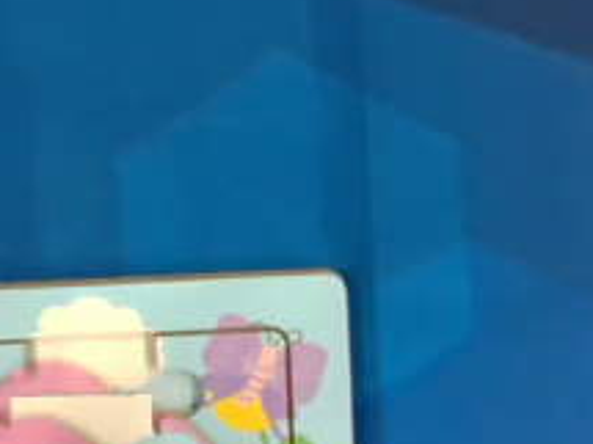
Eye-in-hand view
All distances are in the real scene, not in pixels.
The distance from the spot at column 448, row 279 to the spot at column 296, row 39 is 0.067 meters.
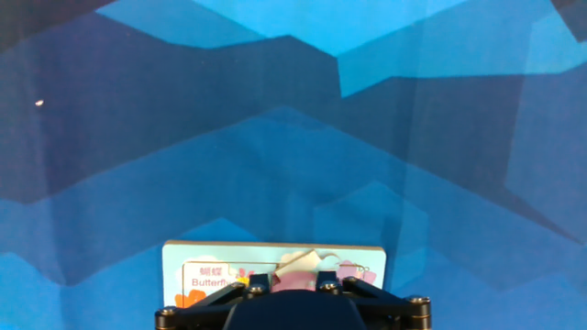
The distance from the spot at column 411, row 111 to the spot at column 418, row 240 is 0.089 meters.
